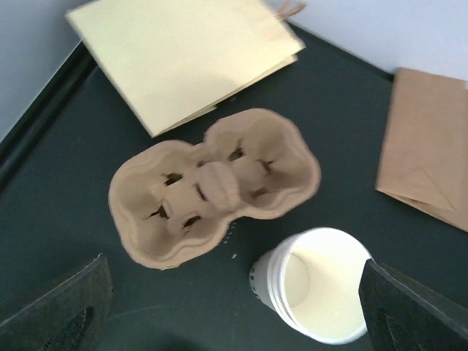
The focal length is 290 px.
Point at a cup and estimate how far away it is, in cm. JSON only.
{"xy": [308, 279], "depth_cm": 33.4}
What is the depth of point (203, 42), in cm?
41.3
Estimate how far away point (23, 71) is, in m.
0.374
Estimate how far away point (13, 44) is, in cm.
34.4
